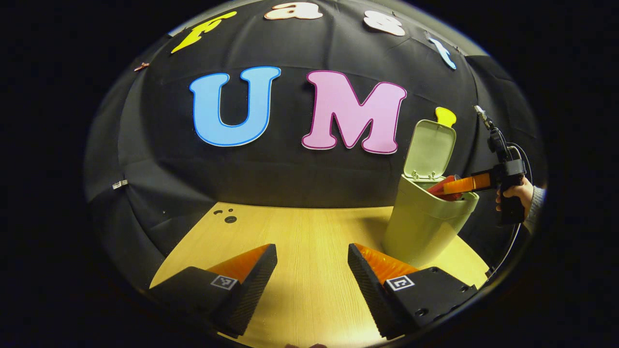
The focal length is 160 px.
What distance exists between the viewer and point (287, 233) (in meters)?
0.50

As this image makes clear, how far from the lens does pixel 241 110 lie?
16.09 inches

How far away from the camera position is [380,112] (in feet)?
1.47

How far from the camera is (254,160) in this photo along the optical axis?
1.673 ft

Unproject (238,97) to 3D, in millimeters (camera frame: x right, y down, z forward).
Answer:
(-227, -287, 386)

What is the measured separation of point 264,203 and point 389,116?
61.5cm

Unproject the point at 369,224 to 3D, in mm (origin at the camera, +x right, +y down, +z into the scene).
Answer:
(229, 208, 552)

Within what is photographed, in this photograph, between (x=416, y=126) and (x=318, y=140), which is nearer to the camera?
(x=416, y=126)

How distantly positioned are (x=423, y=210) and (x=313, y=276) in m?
0.33

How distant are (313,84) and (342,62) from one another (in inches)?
5.68

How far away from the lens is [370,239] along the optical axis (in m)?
0.47

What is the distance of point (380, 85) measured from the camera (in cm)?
39.9

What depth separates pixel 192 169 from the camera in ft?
1.62

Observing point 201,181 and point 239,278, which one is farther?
point 201,181

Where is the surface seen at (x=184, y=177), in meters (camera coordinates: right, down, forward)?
(-0.542, -0.003, 0.501)

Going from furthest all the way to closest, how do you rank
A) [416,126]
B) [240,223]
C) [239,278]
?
[240,223], [416,126], [239,278]

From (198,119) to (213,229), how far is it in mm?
458

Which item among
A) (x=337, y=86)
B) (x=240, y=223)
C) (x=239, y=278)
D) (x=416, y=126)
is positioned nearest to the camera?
(x=239, y=278)

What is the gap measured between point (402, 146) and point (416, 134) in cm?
17.6

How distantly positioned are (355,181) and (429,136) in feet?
1.11

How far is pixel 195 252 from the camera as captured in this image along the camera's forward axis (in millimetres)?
333

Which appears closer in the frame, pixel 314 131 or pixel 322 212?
pixel 314 131

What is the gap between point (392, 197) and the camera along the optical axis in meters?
0.61
